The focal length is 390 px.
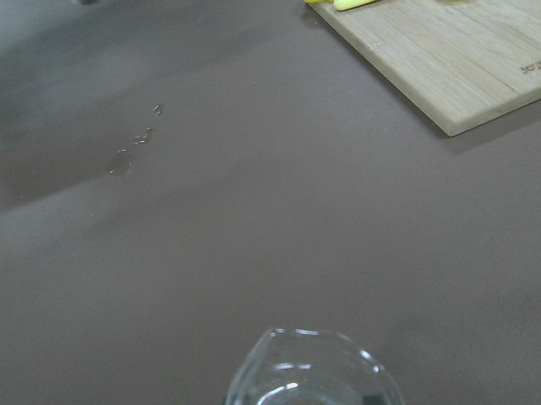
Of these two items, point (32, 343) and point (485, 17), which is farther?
point (485, 17)

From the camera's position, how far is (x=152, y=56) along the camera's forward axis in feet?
1.821

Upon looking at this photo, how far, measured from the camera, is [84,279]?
1.096 ft

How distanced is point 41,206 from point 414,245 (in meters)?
0.366

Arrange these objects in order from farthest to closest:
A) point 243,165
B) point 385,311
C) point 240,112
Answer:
1. point 240,112
2. point 243,165
3. point 385,311

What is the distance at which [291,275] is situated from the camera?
0.956 ft

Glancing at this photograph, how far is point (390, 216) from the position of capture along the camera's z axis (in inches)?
11.93

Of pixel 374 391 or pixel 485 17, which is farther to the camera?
pixel 485 17

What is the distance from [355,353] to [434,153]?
18.2 centimetres

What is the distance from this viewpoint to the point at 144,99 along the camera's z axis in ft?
1.603

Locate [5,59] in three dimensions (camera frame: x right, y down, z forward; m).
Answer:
(-0.462, -0.247, 0.676)

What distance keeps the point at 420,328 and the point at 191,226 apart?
199mm

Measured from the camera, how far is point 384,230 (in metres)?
0.297

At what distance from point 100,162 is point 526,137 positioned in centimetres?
41.3

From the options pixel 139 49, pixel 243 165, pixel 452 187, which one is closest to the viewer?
pixel 452 187

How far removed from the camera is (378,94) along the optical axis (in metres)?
0.394

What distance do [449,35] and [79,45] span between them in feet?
1.833

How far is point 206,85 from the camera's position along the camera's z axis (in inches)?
18.76

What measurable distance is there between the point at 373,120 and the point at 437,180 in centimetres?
9.2

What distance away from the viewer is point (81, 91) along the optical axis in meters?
0.540

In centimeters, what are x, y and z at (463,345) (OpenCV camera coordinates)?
(11.6, 8.7, 23.6)

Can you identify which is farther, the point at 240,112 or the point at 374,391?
the point at 240,112

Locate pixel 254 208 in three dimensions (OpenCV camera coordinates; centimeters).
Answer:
(-1.4, 0.7, 33.9)
